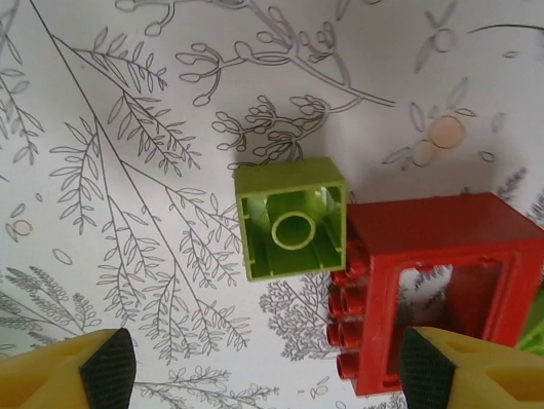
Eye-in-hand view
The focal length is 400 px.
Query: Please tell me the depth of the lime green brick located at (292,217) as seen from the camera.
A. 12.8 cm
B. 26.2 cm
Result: A
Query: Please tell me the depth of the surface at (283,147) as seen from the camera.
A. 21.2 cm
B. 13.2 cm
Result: B
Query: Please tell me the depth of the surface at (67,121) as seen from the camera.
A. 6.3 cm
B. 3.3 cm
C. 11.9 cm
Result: C
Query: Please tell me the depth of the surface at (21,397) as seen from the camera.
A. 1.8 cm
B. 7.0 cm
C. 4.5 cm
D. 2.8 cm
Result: B
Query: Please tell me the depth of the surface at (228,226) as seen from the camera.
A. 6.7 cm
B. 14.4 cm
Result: B
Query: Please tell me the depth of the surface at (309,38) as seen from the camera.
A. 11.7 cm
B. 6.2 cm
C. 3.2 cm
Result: A
